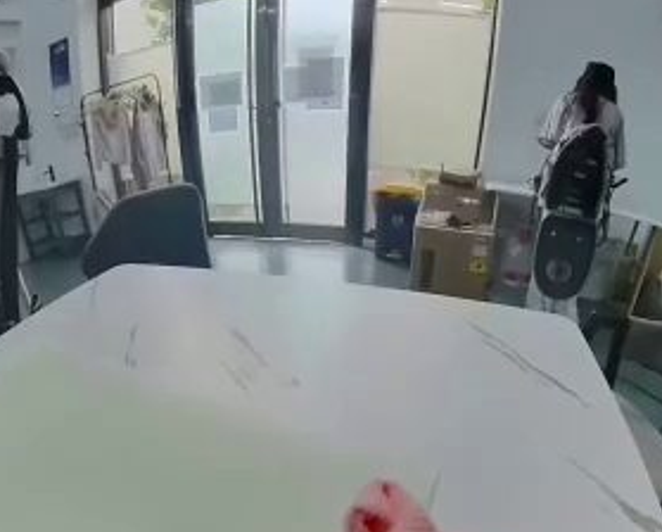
Say which is more distant from the camera: the point at (492, 400) or the point at (508, 146).
(A) the point at (492, 400) (B) the point at (508, 146)
=> (B)
Could you figure out which of the point at (316, 127) and the point at (565, 369) is farther away?
(A) the point at (316, 127) (B) the point at (565, 369)
=> (A)
which of the point at (205, 345) and the point at (88, 307) does the camera see from farther away
(A) the point at (205, 345) (B) the point at (88, 307)
=> (B)
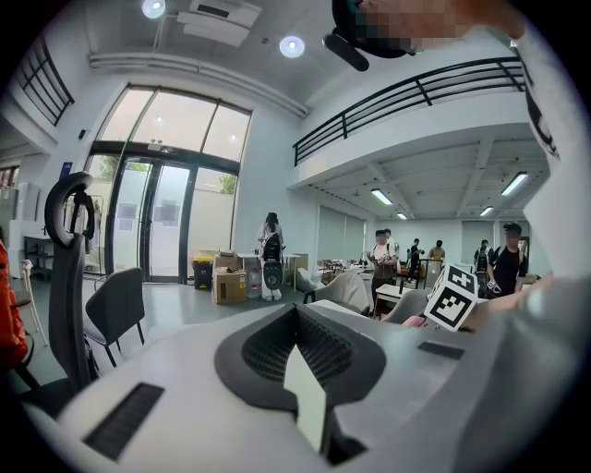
Say which is more distant from the camera: the point at (247, 262) or the point at (275, 164).
(A) the point at (275, 164) (B) the point at (247, 262)
=> (A)
Could you figure out which of the point at (258, 161) and the point at (355, 250) is farther away?
(A) the point at (355, 250) (B) the point at (258, 161)
=> (A)
which of the point at (232, 167) and the point at (419, 200) does the camera see from farther away
(A) the point at (232, 167) (B) the point at (419, 200)
=> (B)
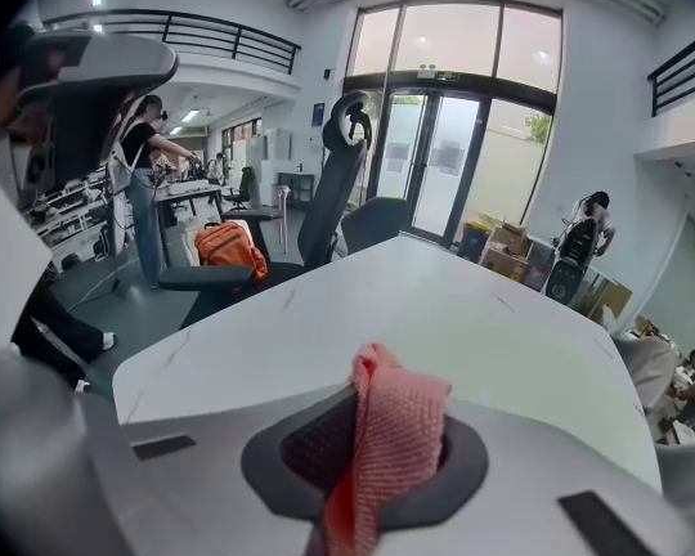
Say which is more distant from the camera: the point at (318, 292) or the point at (278, 167).
(A) the point at (278, 167) (B) the point at (318, 292)
=> (A)
Could you figure out which of the point at (233, 236) and the point at (303, 174) is farther away?
(A) the point at (233, 236) (B) the point at (303, 174)
=> (B)
which of the point at (222, 146) and the point at (308, 294) does the camera see from farther away
(A) the point at (308, 294) (B) the point at (222, 146)
=> (B)
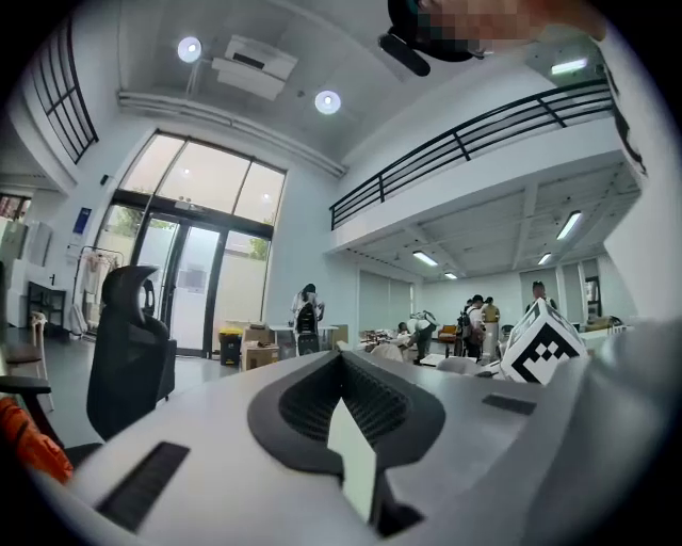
Say which is more distant from the camera: the point at (467, 167) or the point at (271, 300).
(A) the point at (467, 167) (B) the point at (271, 300)
=> (B)
which of the point at (413, 227) and the point at (293, 290) does the camera see from farther away
(A) the point at (413, 227) (B) the point at (293, 290)
=> (B)
